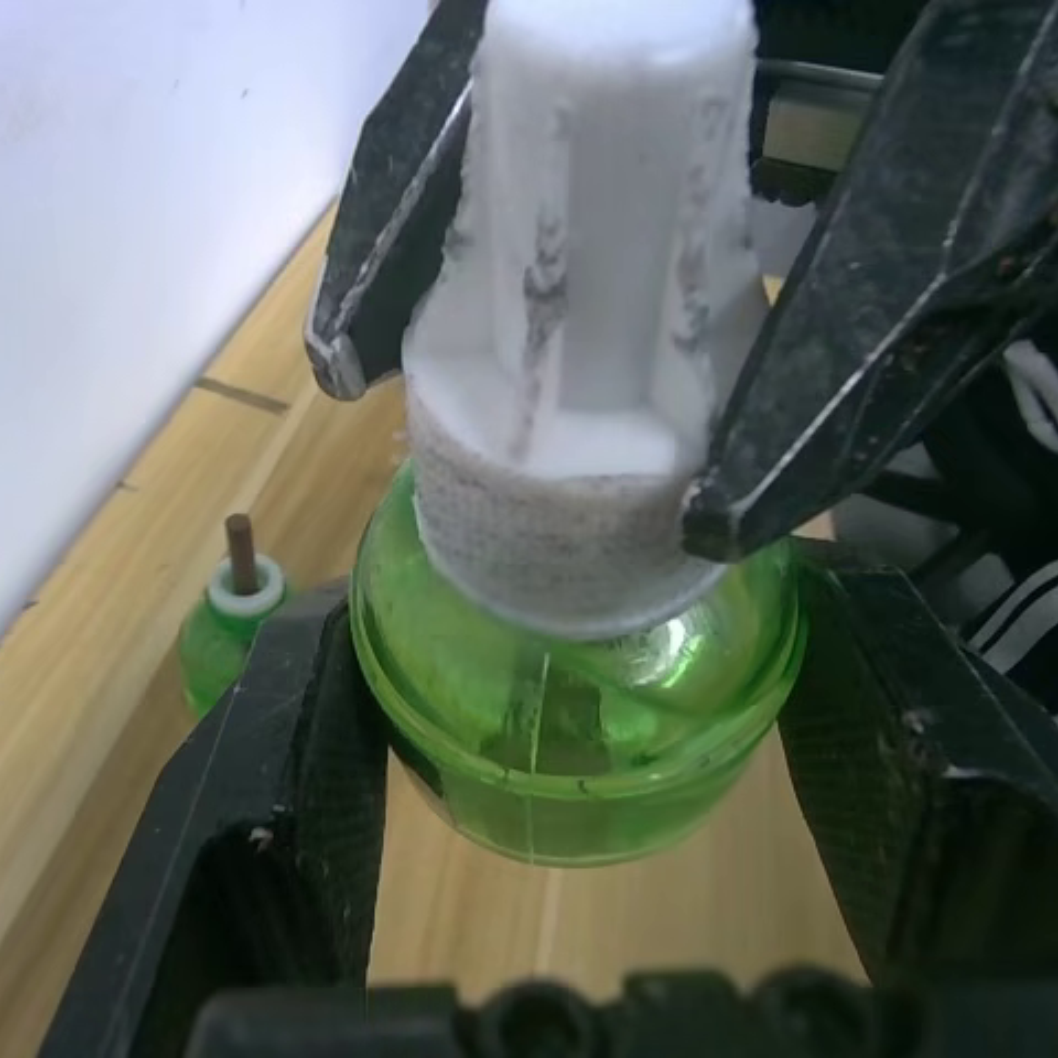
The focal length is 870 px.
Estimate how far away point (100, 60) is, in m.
0.282
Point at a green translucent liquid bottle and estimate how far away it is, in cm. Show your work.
Location: (569, 754)
Edge pixels: (355, 642), (768, 727)
Span in pixels = sqrt((768 - 355)**2 + (727 - 642)**2) = 422 px
Real span ~ 3.7 cm
Depth = focal length * real span / span in pixels = 870 * 3.7 / 422 = 7.6 cm
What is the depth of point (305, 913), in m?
0.064
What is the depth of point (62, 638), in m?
0.302
